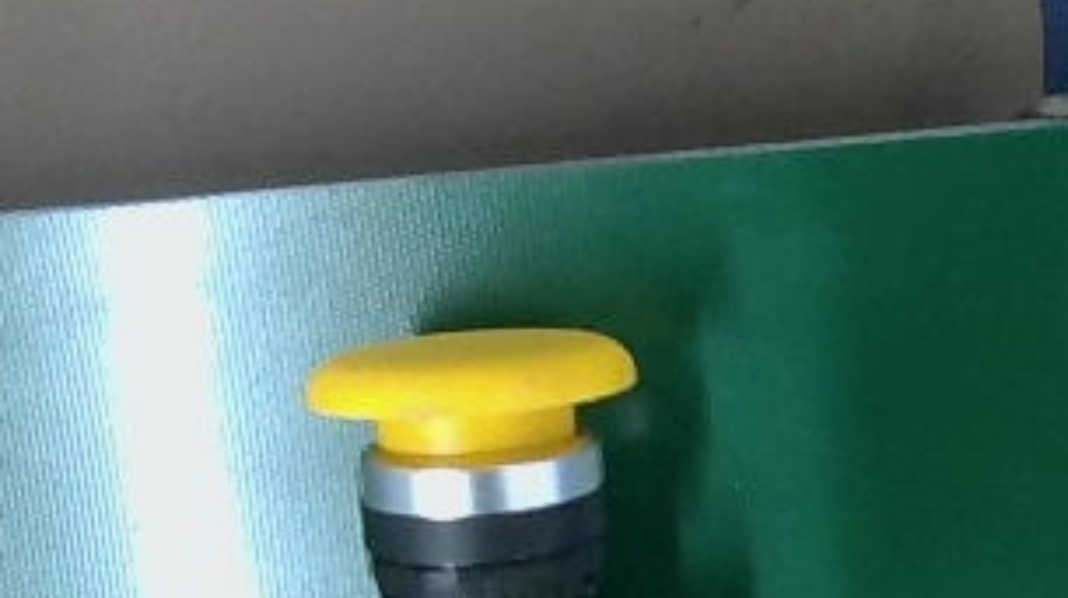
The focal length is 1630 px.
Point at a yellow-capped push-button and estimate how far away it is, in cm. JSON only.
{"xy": [481, 396], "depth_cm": 18.8}
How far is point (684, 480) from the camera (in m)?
0.214
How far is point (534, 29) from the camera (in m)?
0.280
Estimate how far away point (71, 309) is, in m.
0.217
